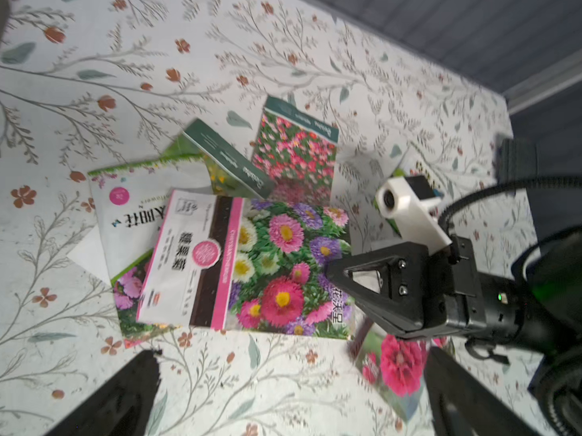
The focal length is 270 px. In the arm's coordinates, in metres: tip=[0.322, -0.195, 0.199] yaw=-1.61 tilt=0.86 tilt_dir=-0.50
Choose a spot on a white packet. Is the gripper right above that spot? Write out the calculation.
White packet: pixel (135, 216)
Spot straight below the gripper: (208, 325)
Error right in the image ~ -0.062 m
Error up in the image ~ 0.088 m
Image right, in the arm's axes = (cos(yaw), sin(yaw)) = (cos(-1.61), sin(-1.61)) = (-0.039, -0.999)
Image up, in the arm's axes = (-sin(yaw), cos(yaw)) = (0.999, -0.039)
Move = error right * image right + error up * image up = -0.062 * (-0.039, -0.999) + 0.088 * (0.999, -0.039) = (0.090, 0.059) m
New position = tip + move = (0.322, -0.195) + (0.090, 0.059) = (0.412, -0.136) m
Length of the move = sqrt(0.090**2 + 0.059**2) = 0.108 m
Lined up (within 0.02 m)? 0.108 >= 0.02, so no
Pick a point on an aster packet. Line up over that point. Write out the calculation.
Aster packet: pixel (255, 270)
Spot straight below the gripper: (208, 325)
Error right in the image ~ 0.033 m
Error up in the image ~ 0.039 m
Image right, in the arm's axes = (cos(yaw), sin(yaw)) = (cos(-1.61), sin(-1.61)) = (-0.039, -0.999)
Image up, in the arm's axes = (-sin(yaw), cos(yaw)) = (0.999, -0.039)
Move = error right * image right + error up * image up = 0.033 * (-0.039, -0.999) + 0.039 * (0.999, -0.039) = (0.038, -0.034) m
New position = tip + move = (0.322, -0.195) + (0.038, -0.034) = (0.360, -0.229) m
Length of the move = sqrt(0.038**2 + (-0.034)**2) = 0.051 m
Lined up already (within 0.02 m)? 0.051 >= 0.02, so no
